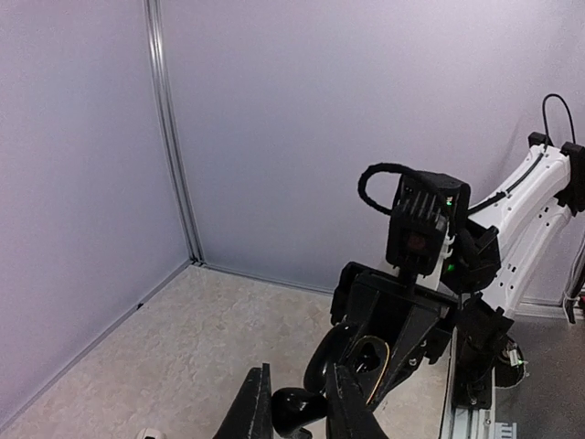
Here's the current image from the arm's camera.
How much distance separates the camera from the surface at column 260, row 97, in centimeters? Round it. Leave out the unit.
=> 67
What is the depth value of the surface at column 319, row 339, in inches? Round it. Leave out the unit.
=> 24
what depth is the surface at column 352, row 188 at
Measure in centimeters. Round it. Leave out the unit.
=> 68
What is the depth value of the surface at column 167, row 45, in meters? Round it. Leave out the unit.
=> 0.70
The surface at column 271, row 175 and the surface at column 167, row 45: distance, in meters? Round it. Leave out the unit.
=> 0.44
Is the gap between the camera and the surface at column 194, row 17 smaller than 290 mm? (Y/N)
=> N
